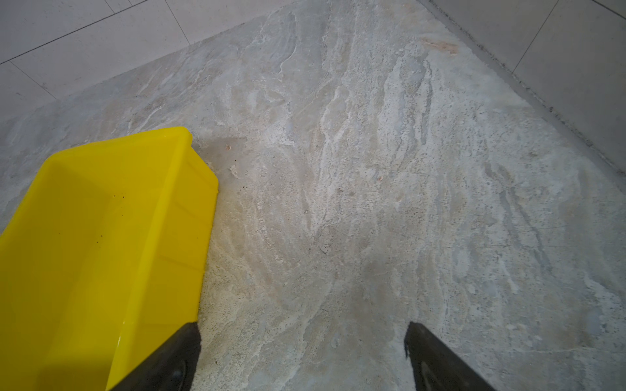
**Which side of the fingers is the bin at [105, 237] on, and how far over in metres? Use signs: + is right.**
-0.246

**How far ahead of your fingertips is the bin, counting only the way the gripper faces in metres?**
0.171

